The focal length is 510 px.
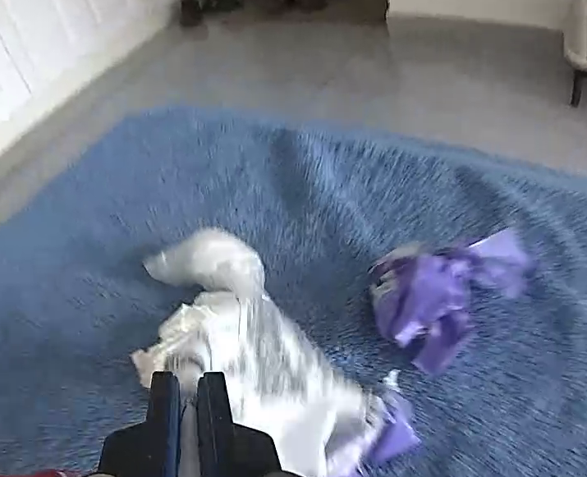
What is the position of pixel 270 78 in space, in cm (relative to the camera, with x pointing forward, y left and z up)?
(159.0, 6.1, 51.9)

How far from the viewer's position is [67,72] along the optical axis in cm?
182.3

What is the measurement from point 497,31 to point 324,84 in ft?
2.021

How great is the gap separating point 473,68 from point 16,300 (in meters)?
1.414

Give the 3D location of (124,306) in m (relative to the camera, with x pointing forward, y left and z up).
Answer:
(0.292, 0.102, -0.042)

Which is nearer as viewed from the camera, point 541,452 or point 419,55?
point 541,452

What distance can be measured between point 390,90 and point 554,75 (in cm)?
50.8

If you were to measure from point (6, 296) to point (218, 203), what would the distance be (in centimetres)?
16.9

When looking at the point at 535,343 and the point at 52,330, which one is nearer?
the point at 535,343

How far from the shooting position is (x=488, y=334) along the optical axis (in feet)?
0.769

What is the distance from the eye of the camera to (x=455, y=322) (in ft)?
0.767

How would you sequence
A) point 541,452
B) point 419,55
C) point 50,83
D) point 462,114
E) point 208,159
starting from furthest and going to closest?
point 50,83 → point 419,55 → point 462,114 → point 208,159 → point 541,452

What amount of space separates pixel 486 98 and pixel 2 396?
4.311ft

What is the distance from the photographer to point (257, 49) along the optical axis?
179.9 cm

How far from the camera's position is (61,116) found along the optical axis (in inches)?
69.07

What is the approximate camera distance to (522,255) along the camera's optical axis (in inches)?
10.10

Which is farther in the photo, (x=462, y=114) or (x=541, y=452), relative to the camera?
(x=462, y=114)

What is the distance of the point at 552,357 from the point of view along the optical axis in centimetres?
21.7

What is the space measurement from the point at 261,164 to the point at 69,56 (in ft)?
5.940

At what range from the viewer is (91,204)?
37.9 cm

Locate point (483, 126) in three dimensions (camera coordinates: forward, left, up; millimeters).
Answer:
(1174, -482, 275)

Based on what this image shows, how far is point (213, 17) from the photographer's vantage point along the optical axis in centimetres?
220.2

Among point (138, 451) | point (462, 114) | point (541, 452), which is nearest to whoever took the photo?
point (138, 451)
